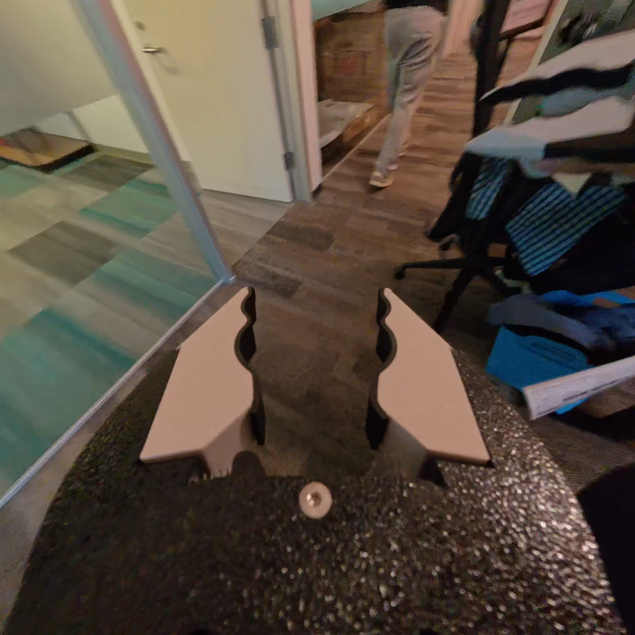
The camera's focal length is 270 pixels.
Depth comparison of the point at [227, 21] and the point at [361, 402]: the farther is the point at [227, 21].
The depth of the point at [190, 274] is 1.73 meters.
Checking the point at [552, 442] against the point at [268, 210], the farther from the camera turns out to be the point at [268, 210].
The z-distance from the camera to the point at [211, 136] is 1.96 meters.
From the look of it, the point at [228, 225] is 2.04 meters from the camera.
Straight-line distance, the point at [228, 225] to the point at [268, 210]: 0.33 meters.
